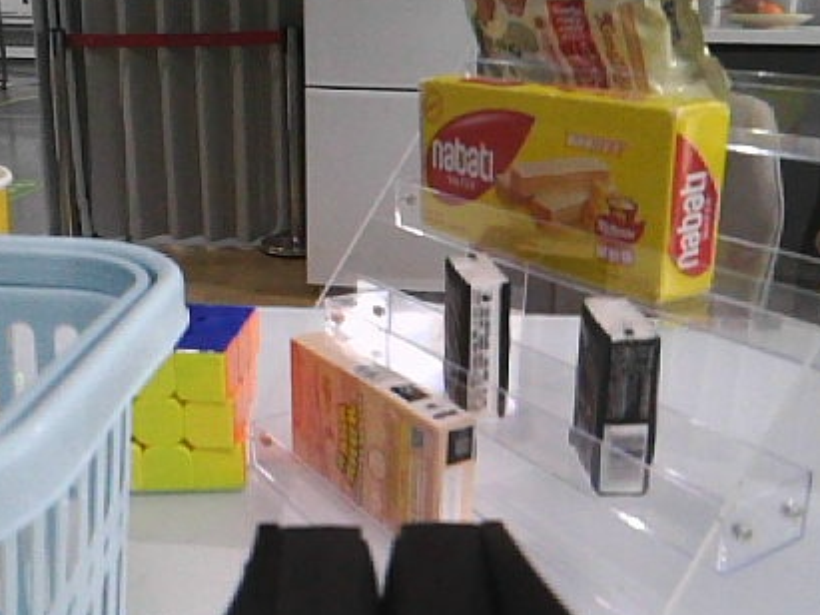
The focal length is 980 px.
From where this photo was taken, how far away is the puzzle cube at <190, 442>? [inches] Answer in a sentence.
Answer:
From the viewpoint of this photo, the puzzle cube at <190, 442> is 22.7 in away.
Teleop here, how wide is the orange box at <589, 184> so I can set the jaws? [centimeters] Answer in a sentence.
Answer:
The breadth of the orange box at <589, 184> is about 9.3 cm.
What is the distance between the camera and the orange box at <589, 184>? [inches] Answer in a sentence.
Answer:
The camera is separated from the orange box at <589, 184> by 19.1 in.
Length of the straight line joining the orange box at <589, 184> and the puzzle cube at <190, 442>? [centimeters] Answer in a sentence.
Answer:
Taking depth into account, the orange box at <589, 184> and the puzzle cube at <190, 442> are 26.9 cm apart.
